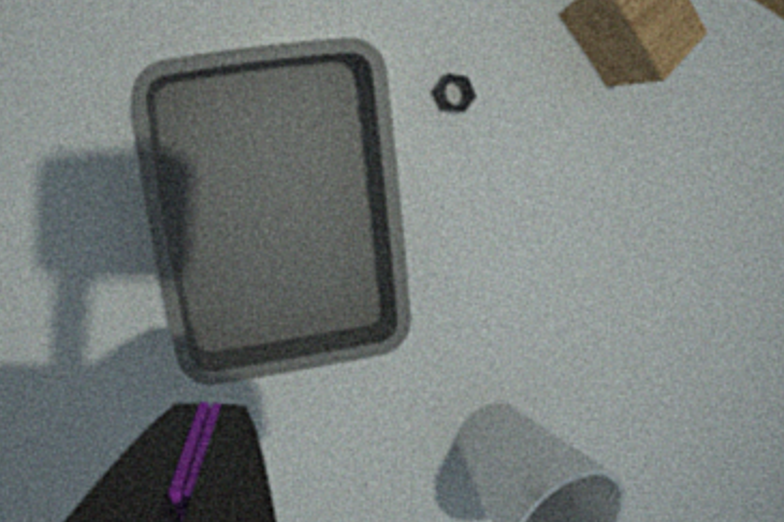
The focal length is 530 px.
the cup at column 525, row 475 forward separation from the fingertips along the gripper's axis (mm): 70
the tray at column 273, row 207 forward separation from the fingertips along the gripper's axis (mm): 147
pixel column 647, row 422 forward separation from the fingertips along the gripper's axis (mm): 170
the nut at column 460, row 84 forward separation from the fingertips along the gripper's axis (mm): 180
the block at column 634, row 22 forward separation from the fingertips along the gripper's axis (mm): 159
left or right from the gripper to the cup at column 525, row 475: right
